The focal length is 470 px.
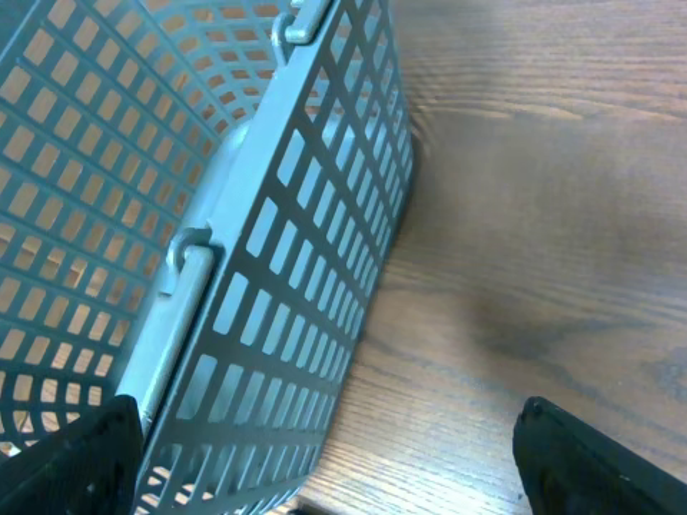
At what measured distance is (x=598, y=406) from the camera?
0.34 meters

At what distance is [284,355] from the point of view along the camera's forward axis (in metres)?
0.24

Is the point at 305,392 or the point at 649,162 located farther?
the point at 649,162

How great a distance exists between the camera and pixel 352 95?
255 mm

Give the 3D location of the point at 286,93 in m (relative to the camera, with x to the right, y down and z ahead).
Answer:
(-0.021, -0.061, 0.171)

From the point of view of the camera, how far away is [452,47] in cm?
51.2

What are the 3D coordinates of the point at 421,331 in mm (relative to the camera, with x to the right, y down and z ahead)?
(67, 64, 408)

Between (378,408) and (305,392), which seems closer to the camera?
(305,392)

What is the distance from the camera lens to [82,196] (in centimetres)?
38.3

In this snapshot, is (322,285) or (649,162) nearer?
(322,285)

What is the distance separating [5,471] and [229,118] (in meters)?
0.49

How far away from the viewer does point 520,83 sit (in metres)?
0.47

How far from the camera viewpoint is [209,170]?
508mm

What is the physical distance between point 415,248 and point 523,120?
6.34 inches

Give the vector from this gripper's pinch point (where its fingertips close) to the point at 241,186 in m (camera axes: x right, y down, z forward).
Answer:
(-0.031, -0.058, 0.065)

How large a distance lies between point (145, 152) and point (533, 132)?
1.203 feet

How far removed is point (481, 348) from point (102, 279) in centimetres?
34.0

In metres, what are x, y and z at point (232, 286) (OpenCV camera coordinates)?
(-0.041, 0.011, 0.171)

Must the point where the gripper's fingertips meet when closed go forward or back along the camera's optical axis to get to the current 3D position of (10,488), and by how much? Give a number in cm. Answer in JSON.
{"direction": "back", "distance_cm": 3.6}

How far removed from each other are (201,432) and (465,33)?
498 millimetres

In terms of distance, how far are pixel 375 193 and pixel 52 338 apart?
0.29 meters

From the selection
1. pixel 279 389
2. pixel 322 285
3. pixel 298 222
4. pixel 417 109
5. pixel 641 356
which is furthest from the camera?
pixel 417 109

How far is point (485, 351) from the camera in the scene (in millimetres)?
385

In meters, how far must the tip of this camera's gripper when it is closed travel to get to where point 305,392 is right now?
0.21

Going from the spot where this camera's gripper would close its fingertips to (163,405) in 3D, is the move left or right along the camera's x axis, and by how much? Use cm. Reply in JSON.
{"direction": "left", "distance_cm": 4.9}

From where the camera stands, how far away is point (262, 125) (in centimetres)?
16.8

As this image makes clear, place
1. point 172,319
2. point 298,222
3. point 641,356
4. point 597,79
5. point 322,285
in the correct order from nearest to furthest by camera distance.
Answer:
1. point 172,319
2. point 298,222
3. point 322,285
4. point 641,356
5. point 597,79
